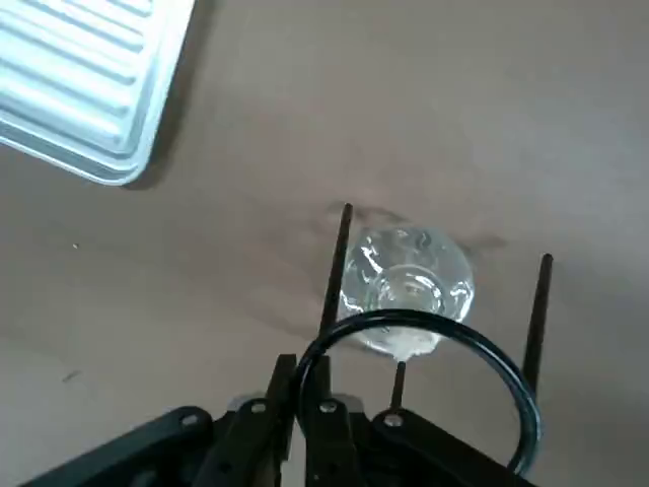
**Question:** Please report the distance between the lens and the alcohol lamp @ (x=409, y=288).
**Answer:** 20.4 cm

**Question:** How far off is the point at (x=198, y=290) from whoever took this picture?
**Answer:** 27.7 cm

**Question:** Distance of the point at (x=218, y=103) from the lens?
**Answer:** 24.1 cm

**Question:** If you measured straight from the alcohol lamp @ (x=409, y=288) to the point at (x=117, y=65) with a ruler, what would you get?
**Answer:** 21.8 cm

